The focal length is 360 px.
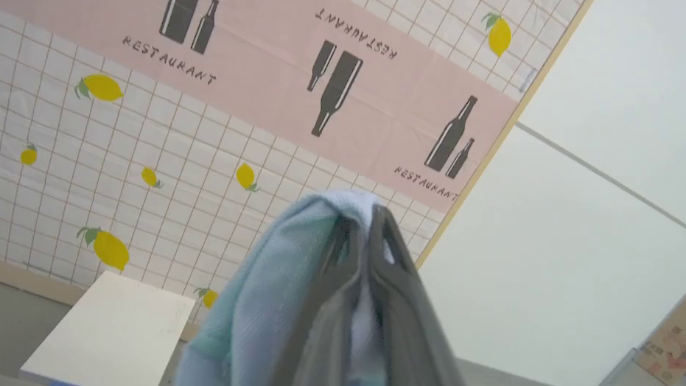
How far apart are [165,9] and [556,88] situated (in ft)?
3.091

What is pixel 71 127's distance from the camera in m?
0.708

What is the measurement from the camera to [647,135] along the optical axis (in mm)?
1021

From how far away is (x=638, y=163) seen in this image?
3.464 feet

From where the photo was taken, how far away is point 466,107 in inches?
30.28

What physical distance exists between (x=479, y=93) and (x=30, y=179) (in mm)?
962

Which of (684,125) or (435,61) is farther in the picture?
(684,125)

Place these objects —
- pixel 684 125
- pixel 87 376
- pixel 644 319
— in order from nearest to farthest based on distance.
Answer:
pixel 87 376
pixel 684 125
pixel 644 319

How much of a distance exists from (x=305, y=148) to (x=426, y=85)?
0.934 ft

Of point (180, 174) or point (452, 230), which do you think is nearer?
point (180, 174)

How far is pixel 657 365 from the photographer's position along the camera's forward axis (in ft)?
6.916

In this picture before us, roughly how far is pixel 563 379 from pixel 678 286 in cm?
56.0

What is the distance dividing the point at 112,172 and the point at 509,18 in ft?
2.858

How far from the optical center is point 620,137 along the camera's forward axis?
3.330 feet

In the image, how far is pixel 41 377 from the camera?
597 millimetres

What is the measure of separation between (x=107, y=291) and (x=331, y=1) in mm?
785

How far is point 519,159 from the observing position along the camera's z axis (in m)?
1.014

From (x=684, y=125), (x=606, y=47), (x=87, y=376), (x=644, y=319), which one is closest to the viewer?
(x=87, y=376)

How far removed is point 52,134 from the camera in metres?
0.710

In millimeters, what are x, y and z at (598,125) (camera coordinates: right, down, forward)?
(729, -193, 996)

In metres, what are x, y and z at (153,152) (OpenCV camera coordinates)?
(-0.391, -0.085, 0.745)

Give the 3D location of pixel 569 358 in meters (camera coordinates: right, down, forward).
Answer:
(0.883, 0.647, 1.358)

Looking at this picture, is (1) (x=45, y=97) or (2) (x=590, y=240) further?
(2) (x=590, y=240)
